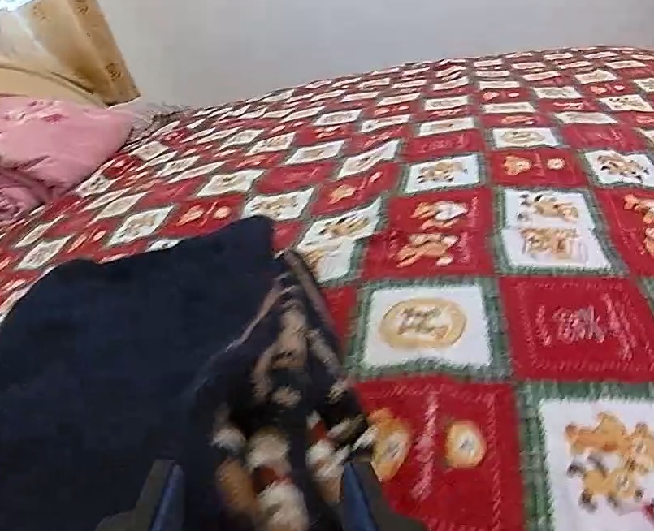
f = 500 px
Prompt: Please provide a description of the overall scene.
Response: A dark navy piece of fabric with a multicoloured patterned section lies on a checkered cover of red and white squares with green borders, decorated with small cartoon-like figures. Pink fabric and a yellowish patterned fabric are visible at the left, in front of a plain pale wall. The tips of a gripper appear at the bottom edge of the view.

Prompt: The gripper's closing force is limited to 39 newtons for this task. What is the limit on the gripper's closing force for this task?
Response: The gripper's closing force is limited to 39 newtons.

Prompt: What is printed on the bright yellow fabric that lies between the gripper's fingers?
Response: The fabric between the gripper's fingers is not bright yellow; it is dark navy with a multicoloured patterned section.

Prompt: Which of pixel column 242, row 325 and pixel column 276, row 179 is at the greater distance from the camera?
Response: Pixel column 276, row 179

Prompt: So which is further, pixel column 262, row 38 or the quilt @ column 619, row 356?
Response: Pixel column 262, row 38

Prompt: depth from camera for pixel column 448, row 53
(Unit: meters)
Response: Approximately 2.076 metres

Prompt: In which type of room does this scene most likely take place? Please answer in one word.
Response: Bedroom

